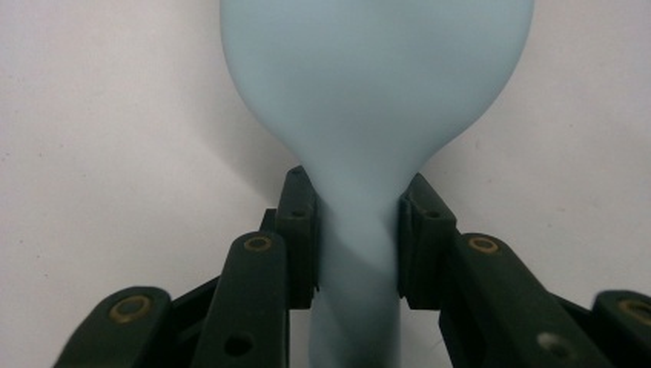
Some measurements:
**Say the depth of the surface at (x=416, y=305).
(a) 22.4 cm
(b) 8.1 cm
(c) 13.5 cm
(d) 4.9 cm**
b

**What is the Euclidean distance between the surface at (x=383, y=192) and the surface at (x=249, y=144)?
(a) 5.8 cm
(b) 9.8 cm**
a

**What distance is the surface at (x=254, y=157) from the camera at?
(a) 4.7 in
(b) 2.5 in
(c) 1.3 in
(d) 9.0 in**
a

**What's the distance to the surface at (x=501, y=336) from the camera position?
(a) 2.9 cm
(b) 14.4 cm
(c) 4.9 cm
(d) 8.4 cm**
c

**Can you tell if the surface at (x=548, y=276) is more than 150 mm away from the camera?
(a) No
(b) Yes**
a

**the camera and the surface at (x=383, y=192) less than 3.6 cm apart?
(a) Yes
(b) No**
b

